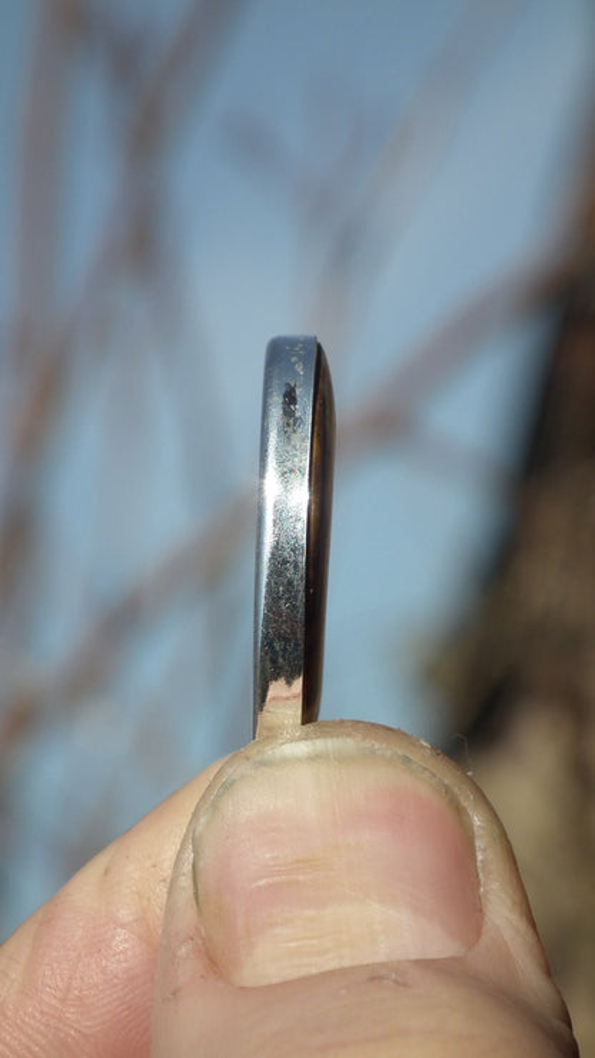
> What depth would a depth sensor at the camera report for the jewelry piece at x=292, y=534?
76 mm.
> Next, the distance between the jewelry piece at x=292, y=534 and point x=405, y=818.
16 mm.
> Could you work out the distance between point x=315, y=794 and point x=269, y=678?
7 mm.
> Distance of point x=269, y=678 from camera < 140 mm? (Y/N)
Y.
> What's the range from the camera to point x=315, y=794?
74 mm.
